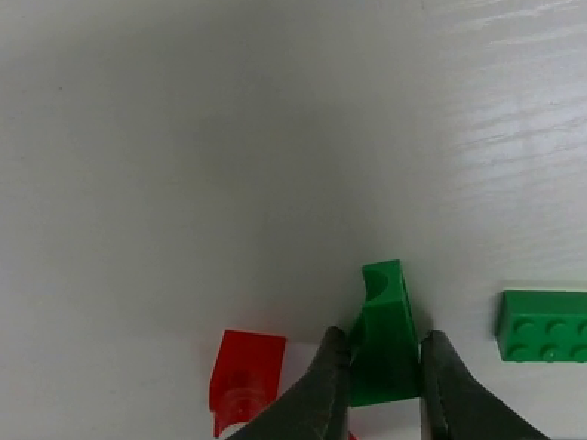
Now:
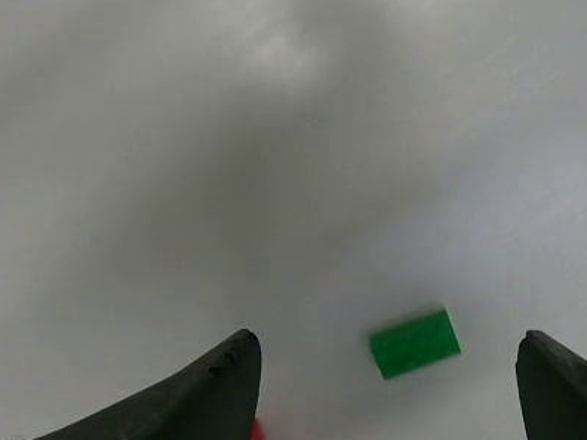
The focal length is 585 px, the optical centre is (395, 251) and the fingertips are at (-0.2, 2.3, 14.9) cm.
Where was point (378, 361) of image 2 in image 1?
[501, 334]
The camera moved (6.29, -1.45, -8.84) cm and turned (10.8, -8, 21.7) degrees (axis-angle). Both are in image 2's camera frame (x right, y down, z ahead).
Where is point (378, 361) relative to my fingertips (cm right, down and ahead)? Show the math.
In image 1: (501, 334)
Lens distortion: small
With the camera's turn undone = (501, 334) rotated by (-10.8, 8, -21.7) degrees = (640, 388)
Disparity in x = 640 - 378 = 262 px
Pixels from centre = 640 - 395 = 245 px
Depth = (focal length * move right - pixels from centre * move ahead) / disparity = (585 * 6.29 - 245 * (-8.84)) / 262 = (3679.65 - (-2165.8)) / 262 = 5845.45 / 262 = 22.3 cm
Right of the camera = (x - centre x) * depth / focal length = (378 - 395) * 22.3 / 585 = -0.6 cm
Down from the camera = (y - centre y) * depth / focal length = (361 - 251) * 22.3 / 585 = 4.2 cm
From the fingertips = (right, down, depth) - fingertips = (-0.6, 4.2, 22.3) - (-0.2, 2.3, 14.9) = (-0.4, 1.9, 7.4) cm
Between the fingers? no
